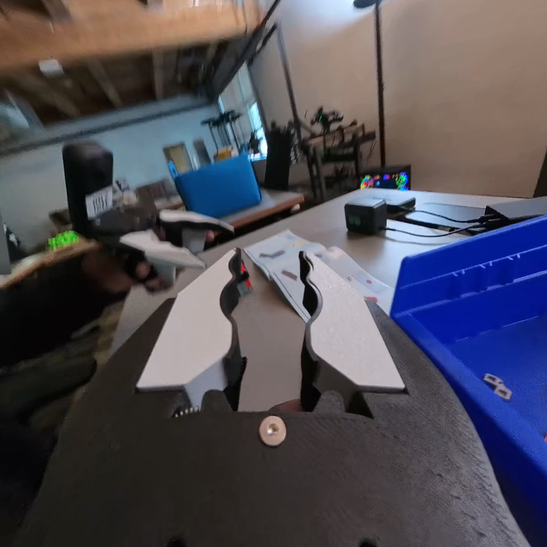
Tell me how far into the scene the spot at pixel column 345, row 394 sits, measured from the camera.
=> about 6.5 cm
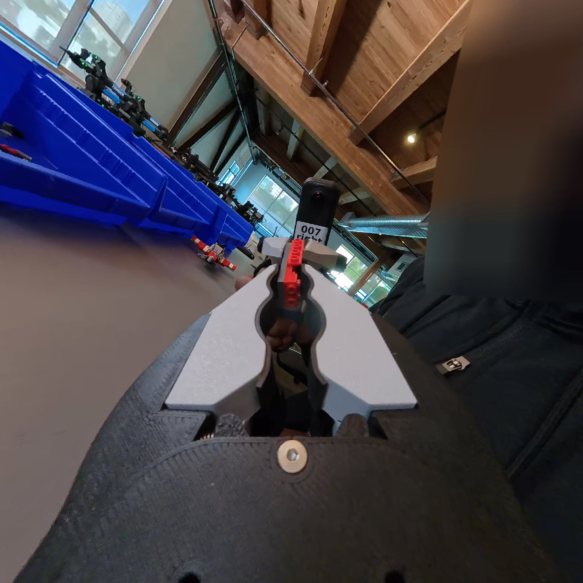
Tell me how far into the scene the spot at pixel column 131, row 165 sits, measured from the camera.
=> about 37.7 cm
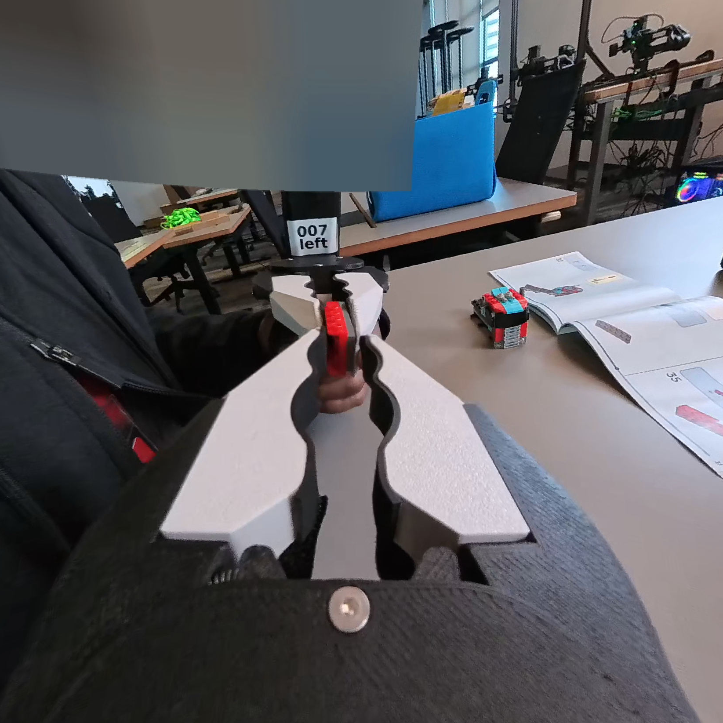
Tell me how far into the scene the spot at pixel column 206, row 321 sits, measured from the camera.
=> about 35.0 cm
